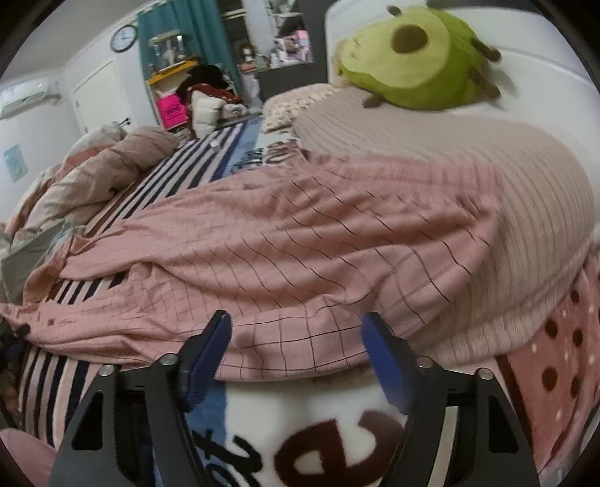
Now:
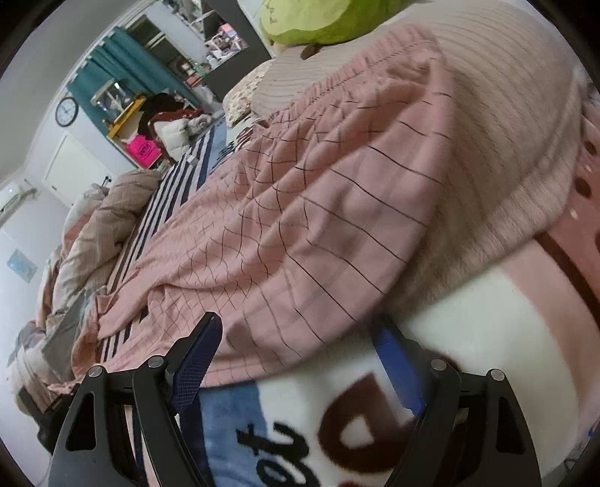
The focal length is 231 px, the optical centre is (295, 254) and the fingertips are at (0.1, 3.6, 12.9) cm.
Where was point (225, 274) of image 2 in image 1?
[235, 283]
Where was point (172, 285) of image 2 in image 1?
[162, 268]
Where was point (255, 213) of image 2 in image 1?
[280, 242]
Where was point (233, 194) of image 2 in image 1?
[254, 210]
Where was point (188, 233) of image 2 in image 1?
[192, 222]
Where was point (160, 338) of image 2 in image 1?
[132, 312]
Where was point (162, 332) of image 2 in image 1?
[137, 308]
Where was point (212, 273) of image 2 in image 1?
[216, 275]
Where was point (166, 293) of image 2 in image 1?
[153, 273]
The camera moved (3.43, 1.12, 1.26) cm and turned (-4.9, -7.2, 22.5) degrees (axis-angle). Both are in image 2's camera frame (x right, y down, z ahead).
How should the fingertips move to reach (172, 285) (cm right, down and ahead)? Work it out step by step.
In image 1: (162, 268)
Lens distortion: large, but it mostly cancels out here
Without the rotation = (162, 268) rotated by (4.9, 7.2, -22.5) degrees = (209, 290)
Shift in x = 209 − 172 = 37 px
Pixels from centre = 209 − 295 = -86 px
Depth = (focal length × move right − pixels from centre × move ahead) / shift = (231 × 3.43 − (-86) × 1.26) / 37 = (792.33 − (-108.36)) / 37 = 900.69 / 37 = 24.3 cm
Right of the camera ≈ -14.5 cm
Down from the camera ≈ 3.7 cm
Offset = (right, down, depth) − fingertips = (-14.5, 3.7, 24.3) − (0.1, 3.6, 12.9) = (-14.6, 0.1, 11.4) cm
Would closing now pinch that exact spot? no
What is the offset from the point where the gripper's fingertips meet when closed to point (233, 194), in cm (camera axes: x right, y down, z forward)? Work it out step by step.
In image 1: (254, 210)
Lens distortion: small
Without the rotation = (254, 210) rotated by (4.9, 7.2, -22.5) degrees = (265, 204)
Shift in x = 265 − 233 = 32 px
Pixels from centre = 265 − 295 = -30 px
Depth = (focal length × move right − pixels from centre × move ahead) / shift = (231 × 3.43 − (-30) × 1.26) / 32 = (792.33 − (-37.8)) / 32 = 830.13 / 32 = 25.9 cm
Right of the camera ≈ -7.3 cm
Down from the camera ≈ -7.0 cm
Offset = (right, down, depth) − fingertips = (-7.3, -7.0, 25.9) − (0.1, 3.6, 12.9) = (-7.4, -10.6, 13.0) cm
Would closing now pinch that exact spot? no
